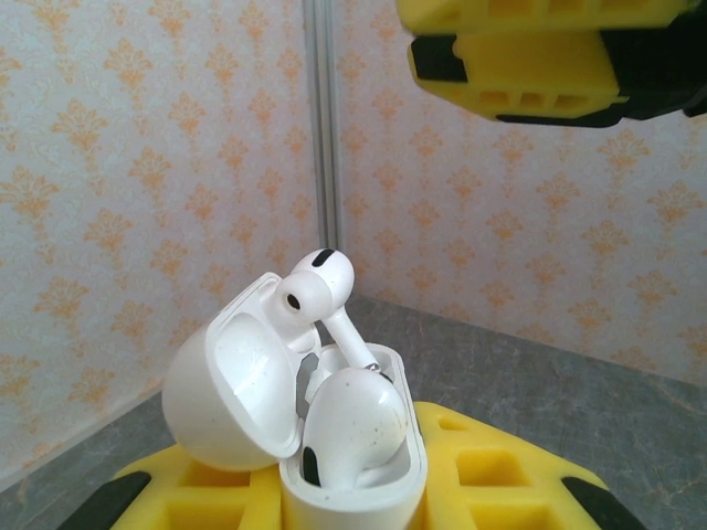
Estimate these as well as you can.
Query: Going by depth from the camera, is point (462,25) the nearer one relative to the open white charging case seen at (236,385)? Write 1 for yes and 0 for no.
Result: 0
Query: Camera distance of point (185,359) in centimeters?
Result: ~6.7 centimeters.
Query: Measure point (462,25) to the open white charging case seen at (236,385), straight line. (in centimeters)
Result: ~10.0 centimeters.
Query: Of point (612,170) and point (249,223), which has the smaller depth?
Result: Point (612,170).
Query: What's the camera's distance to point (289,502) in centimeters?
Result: ~6.5 centimeters.
